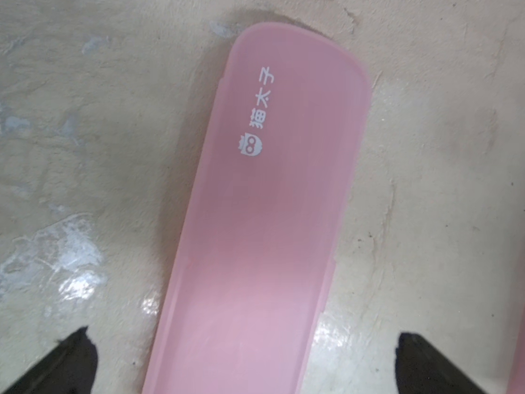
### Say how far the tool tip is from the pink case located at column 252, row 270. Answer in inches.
2.0 inches.

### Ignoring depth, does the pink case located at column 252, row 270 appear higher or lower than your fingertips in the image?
Higher.

